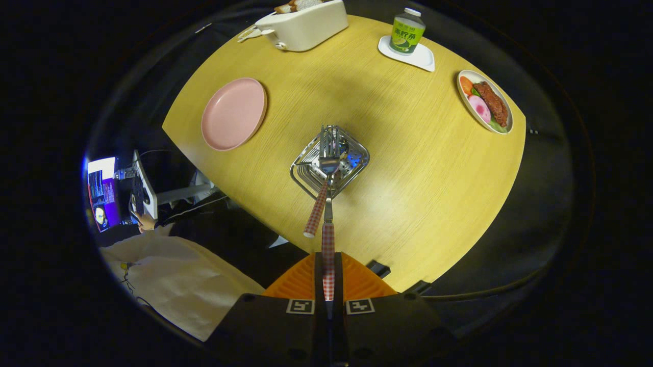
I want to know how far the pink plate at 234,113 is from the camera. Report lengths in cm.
31.3 centimeters.
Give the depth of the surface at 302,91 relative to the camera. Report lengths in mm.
Close to 292 millimeters.
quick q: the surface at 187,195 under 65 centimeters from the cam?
no
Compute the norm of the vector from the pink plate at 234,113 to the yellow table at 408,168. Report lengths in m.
I get 0.412 meters.
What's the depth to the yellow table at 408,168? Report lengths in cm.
About 29.2 centimeters from the camera.
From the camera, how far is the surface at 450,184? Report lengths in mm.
About 285 millimeters from the camera.
